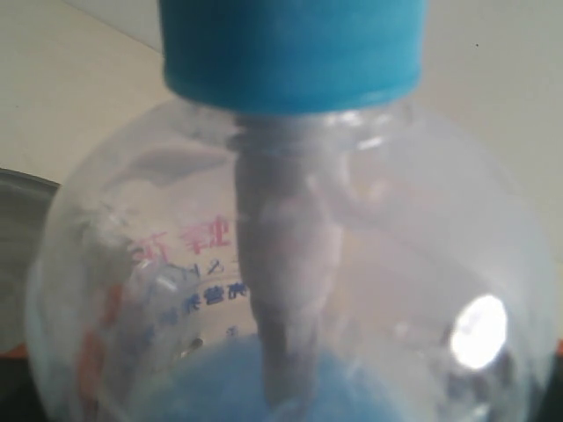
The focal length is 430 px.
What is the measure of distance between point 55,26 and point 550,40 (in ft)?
1.66

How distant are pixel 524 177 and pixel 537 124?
60 mm

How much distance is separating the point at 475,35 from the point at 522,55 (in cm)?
4.8

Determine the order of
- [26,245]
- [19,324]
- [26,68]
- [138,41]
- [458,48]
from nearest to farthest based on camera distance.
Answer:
[19,324] → [26,245] → [26,68] → [458,48] → [138,41]

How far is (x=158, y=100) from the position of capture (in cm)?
44.3

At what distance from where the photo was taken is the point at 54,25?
1.585ft

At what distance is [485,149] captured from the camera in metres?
0.47

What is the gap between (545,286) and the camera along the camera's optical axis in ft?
1.46

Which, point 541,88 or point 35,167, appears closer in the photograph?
point 35,167

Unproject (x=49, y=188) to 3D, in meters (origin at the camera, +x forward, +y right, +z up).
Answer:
(0.280, -0.147, 0.004)

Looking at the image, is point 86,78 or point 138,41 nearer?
point 86,78

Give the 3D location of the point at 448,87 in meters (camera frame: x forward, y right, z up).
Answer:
(0.453, 0.174, 0.111)

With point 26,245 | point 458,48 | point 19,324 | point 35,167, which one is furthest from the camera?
point 458,48

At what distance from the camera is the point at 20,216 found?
263mm

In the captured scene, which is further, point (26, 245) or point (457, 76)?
point (457, 76)

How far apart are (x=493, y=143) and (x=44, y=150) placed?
0.43 meters

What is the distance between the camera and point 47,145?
1.079 feet

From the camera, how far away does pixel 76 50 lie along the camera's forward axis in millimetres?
459

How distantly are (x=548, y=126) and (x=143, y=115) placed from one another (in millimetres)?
400

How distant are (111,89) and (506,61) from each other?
38.5cm

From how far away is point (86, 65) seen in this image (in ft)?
1.45

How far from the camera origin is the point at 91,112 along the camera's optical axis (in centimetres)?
38.3

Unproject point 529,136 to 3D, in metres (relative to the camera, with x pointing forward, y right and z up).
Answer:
(0.452, 0.257, 0.059)
